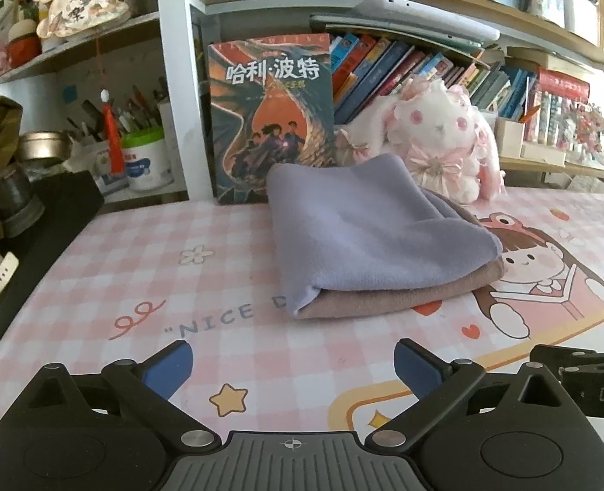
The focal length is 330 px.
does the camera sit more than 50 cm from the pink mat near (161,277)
no

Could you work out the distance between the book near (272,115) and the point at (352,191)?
15.3 cm

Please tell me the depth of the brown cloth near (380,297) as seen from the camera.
24.2 cm

